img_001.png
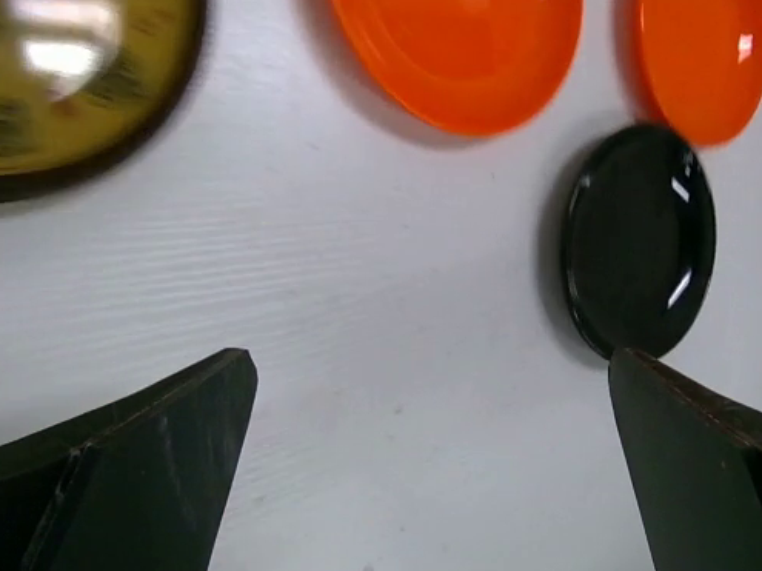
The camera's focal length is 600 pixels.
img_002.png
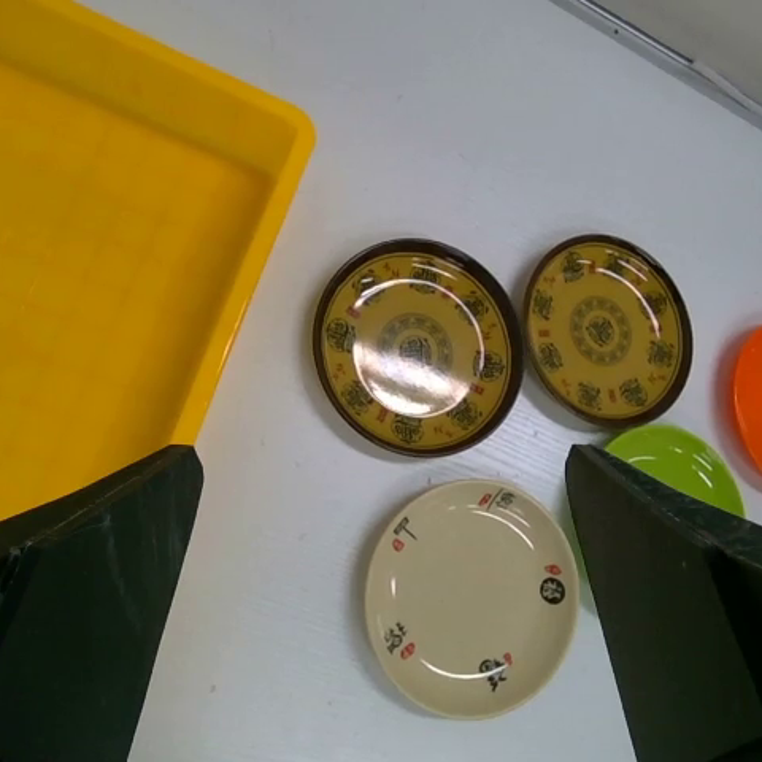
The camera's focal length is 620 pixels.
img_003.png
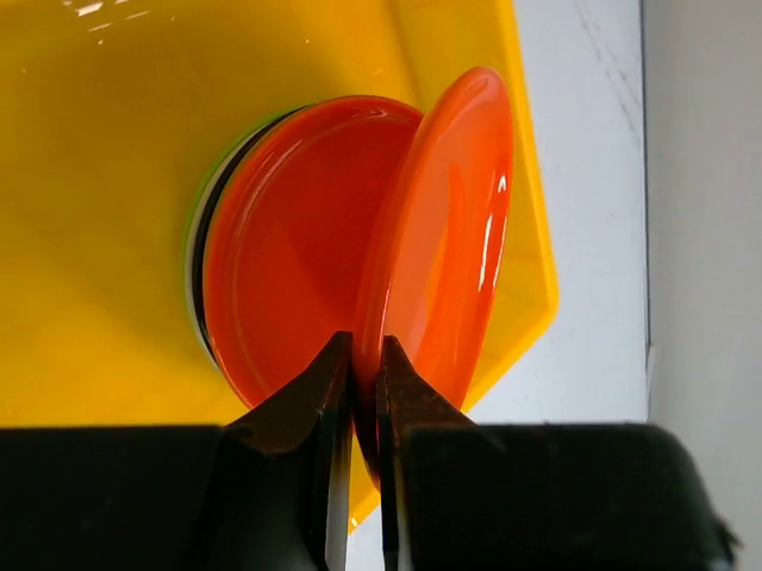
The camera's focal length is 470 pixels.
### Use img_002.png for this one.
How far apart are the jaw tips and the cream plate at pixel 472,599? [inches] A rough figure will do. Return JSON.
{"result_in": 12}

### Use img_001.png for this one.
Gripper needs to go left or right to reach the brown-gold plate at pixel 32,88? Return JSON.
{"result": "left"}

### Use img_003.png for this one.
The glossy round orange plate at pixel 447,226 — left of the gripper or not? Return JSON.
{"result": false}

